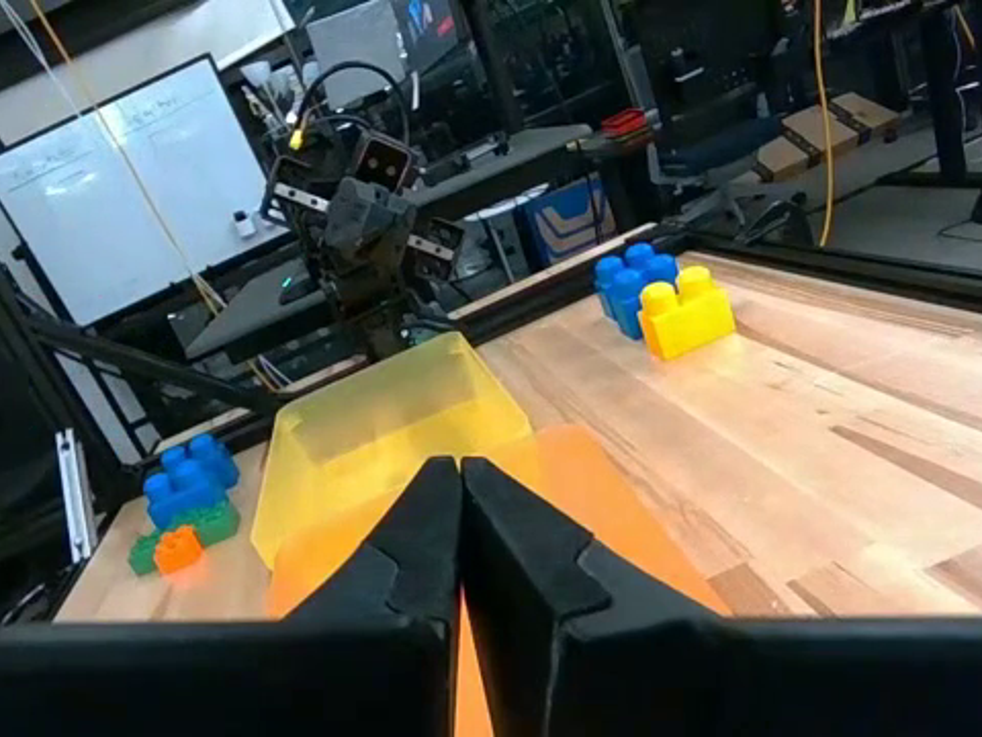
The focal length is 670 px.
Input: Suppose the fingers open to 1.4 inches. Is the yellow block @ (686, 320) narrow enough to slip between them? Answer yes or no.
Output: no
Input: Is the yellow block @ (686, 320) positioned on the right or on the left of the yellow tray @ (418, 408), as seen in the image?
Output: right
